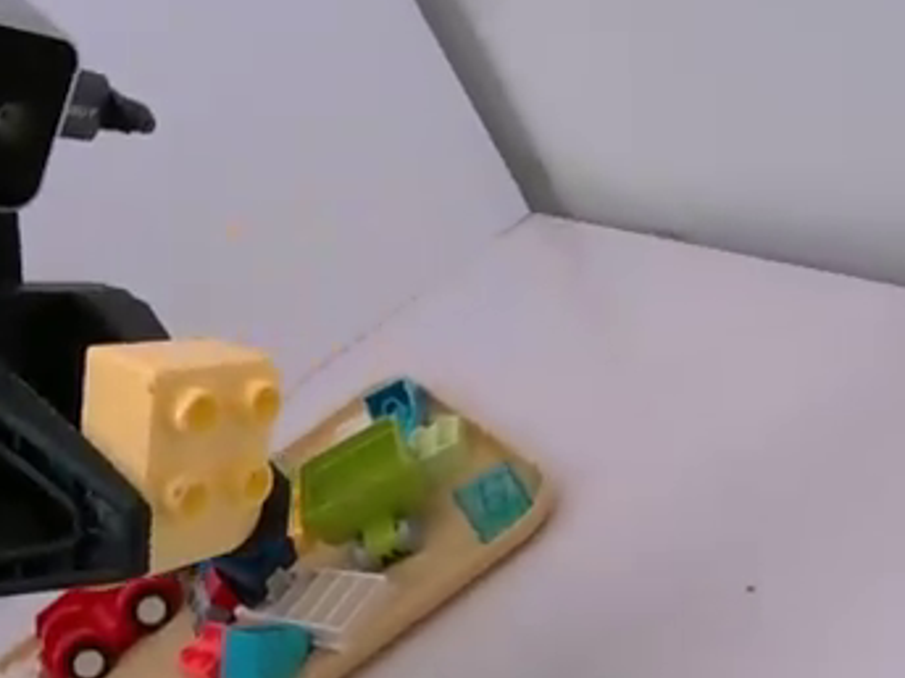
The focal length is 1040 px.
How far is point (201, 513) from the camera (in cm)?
19.4
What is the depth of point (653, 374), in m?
0.575
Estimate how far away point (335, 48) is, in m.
0.794
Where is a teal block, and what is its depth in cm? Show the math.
Position in the image: (493, 503)
Endpoints: (465, 519), (522, 486)
Apparent size = sqrt((522 - 465)**2 + (519 - 486)**2) = 66 px
True size ~ 3.4 cm
Distance from the camera = focal length * true size / apparent size = 1040 * 3.4 / 66 = 53.6 cm
